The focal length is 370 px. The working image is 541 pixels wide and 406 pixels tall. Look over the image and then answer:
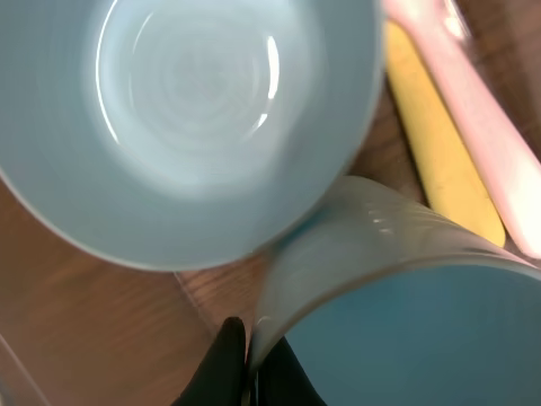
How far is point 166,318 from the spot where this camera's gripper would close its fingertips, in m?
0.110

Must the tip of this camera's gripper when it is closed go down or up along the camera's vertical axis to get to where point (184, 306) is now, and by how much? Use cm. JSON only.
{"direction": "down", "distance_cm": 1.9}

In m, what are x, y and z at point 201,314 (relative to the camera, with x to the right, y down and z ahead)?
(-0.036, 0.057, 0.186)

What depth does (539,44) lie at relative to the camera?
0.139 meters

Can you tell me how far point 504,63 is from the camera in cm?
14.2

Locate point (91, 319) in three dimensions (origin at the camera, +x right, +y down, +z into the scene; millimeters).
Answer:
(-99, 65, 197)

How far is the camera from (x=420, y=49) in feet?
0.447

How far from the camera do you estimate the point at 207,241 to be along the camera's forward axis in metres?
0.116

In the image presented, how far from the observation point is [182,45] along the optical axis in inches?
5.62

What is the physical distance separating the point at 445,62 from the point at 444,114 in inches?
0.74

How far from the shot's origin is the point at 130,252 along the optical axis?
0.113 metres

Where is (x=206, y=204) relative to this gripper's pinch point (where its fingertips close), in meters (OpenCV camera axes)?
(-0.020, -0.033, 0.047)

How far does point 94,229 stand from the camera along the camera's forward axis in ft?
0.382

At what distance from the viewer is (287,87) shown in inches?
5.43

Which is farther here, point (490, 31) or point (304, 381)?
point (490, 31)

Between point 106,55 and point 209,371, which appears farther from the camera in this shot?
point 106,55

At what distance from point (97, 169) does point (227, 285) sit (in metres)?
0.082

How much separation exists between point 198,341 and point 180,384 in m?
0.031

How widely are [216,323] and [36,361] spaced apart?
119 millimetres

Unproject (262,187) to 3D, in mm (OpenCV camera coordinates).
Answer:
(-3, -6, 140)

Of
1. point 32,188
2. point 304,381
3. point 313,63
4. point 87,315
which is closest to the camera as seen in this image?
point 304,381

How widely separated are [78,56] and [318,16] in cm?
9.2

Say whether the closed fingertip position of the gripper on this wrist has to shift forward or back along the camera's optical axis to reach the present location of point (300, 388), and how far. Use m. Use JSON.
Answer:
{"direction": "back", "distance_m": 0.034}

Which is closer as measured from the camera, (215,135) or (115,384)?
(215,135)

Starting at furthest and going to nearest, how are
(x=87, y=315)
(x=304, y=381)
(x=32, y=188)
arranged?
(x=87, y=315), (x=32, y=188), (x=304, y=381)

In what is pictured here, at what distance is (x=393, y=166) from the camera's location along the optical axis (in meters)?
0.156

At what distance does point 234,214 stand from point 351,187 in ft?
0.178
